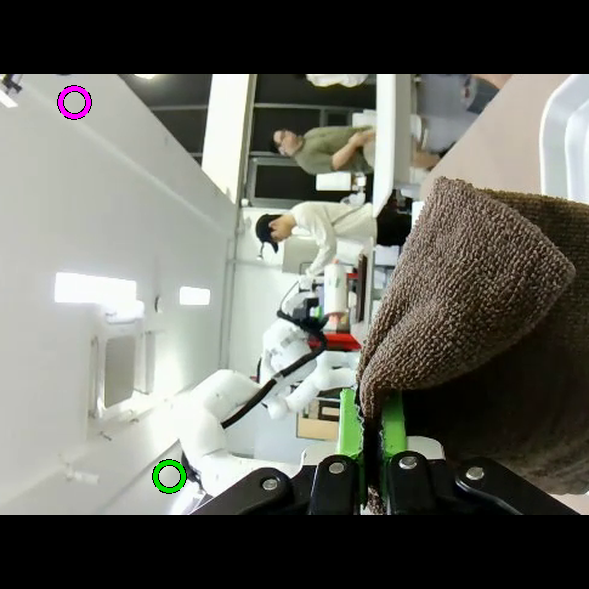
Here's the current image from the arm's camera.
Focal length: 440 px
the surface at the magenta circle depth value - 7.7 ft
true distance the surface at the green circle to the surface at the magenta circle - 11.5 ft
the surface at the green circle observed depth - 13.4 ft
